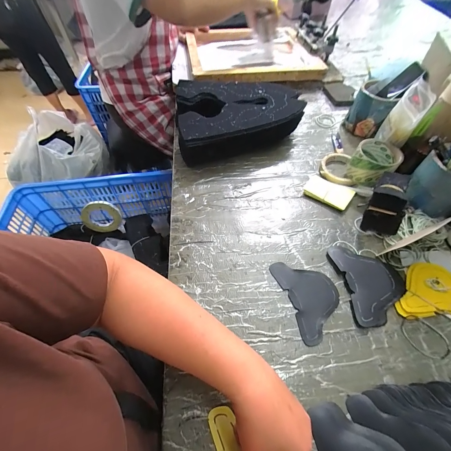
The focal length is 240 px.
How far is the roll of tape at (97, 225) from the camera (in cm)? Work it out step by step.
Opposite edges: (80, 217), (122, 217)
Real size ≈ 16.1 cm
Size in pixels = 122 − 80 = 42 px
Depth = focal length × real size / size in pixels = 240 × 16.1 / 42 = 92.0 cm
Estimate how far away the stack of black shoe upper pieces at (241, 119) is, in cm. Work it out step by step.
Opposite edges: (176, 114), (303, 114)
Real size ≈ 32.6 cm
Size in pixels = 303 − 176 = 127 px
Depth = focal length × real size / size in pixels = 240 × 32.6 / 127 = 61.6 cm
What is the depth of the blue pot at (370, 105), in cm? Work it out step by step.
Opposite edges: (381, 81), (346, 130)
Real size ≈ 15.5 cm
Size in pixels = √((381 − 346)² + (130 − 81)²) = 60 px
Depth = focal length × real size / size in pixels = 240 × 15.5 / 60 = 62.0 cm
